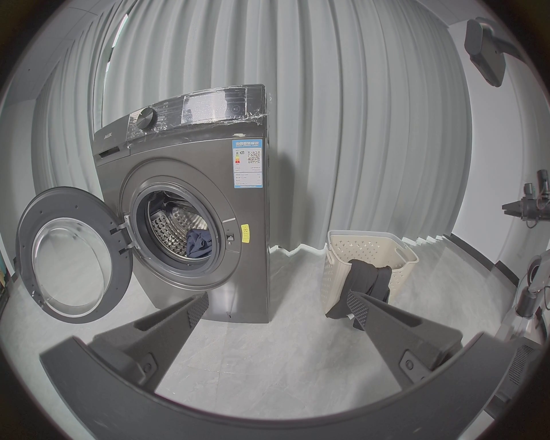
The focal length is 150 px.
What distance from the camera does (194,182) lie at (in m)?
0.342

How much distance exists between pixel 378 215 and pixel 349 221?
0.300m

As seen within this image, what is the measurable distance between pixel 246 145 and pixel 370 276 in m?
0.539

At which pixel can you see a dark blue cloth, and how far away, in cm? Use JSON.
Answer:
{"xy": [198, 242], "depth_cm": 58.7}

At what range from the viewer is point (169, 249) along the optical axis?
0.511 metres

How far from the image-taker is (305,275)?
0.884 metres

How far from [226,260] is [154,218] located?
465mm

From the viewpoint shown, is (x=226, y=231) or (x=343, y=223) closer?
(x=226, y=231)

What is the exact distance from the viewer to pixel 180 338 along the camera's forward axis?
0.062 meters

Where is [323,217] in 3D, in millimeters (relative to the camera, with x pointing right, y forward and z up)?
(335, 1001, 15)

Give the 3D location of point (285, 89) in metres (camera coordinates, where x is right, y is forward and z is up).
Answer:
(0.061, 0.696, 0.760)

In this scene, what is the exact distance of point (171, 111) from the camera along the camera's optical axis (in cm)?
25.8

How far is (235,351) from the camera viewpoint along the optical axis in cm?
46.7

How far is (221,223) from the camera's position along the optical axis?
15.27 inches

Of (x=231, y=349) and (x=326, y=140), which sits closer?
(x=231, y=349)

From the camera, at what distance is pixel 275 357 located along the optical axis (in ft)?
1.482

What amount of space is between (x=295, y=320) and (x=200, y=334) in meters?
0.435

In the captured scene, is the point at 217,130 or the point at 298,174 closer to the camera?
the point at 217,130
